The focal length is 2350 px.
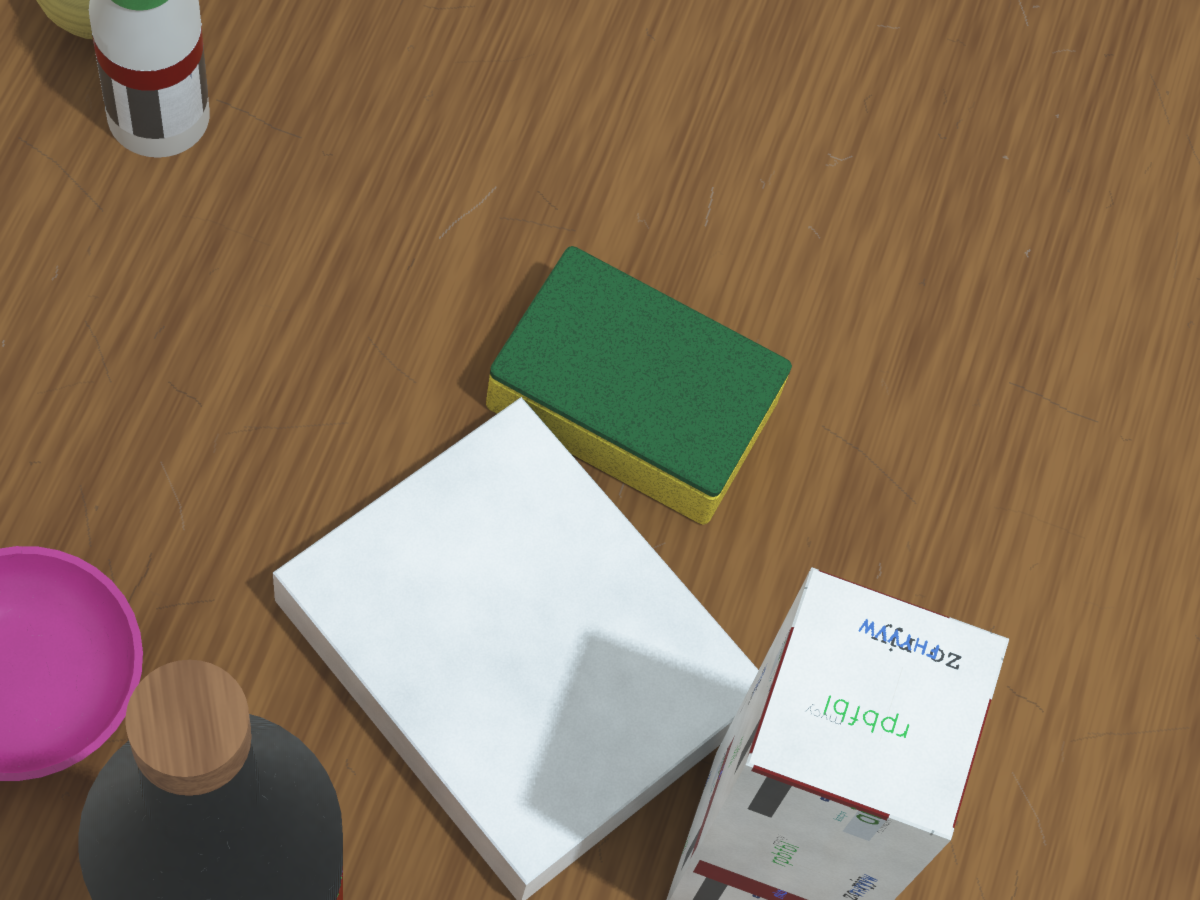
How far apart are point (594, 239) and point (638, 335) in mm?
73

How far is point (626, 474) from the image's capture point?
933 mm

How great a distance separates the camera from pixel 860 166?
1.01 m

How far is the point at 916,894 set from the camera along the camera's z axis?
0.89m

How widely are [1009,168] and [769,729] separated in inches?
15.98

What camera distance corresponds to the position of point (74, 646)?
88.8 cm

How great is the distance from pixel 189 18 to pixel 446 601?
0.25m

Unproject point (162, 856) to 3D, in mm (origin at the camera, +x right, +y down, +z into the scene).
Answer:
(-118, 110, 635)

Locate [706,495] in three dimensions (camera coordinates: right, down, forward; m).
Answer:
(0.041, 0.018, 0.913)

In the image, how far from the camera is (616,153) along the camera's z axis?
100.4 cm

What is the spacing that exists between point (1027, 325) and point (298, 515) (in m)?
0.32

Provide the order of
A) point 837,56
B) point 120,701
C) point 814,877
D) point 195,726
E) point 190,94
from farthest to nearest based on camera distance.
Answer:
point 837,56, point 190,94, point 120,701, point 814,877, point 195,726

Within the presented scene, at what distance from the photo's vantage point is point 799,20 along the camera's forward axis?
3.414 ft

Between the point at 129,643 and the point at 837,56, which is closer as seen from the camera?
the point at 129,643

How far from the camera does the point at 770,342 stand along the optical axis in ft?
3.20

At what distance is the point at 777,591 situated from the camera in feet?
3.05

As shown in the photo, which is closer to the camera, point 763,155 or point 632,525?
point 632,525
